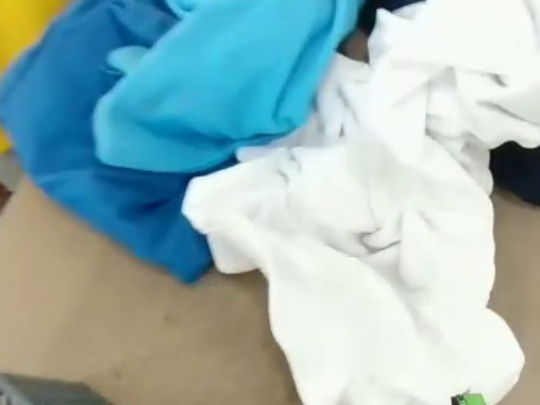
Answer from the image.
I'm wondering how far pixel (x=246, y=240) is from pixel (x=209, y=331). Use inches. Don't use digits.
Four inches.
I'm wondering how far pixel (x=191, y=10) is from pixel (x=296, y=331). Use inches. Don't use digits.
Nine inches.
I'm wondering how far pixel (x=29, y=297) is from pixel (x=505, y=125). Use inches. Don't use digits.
Fifteen inches.
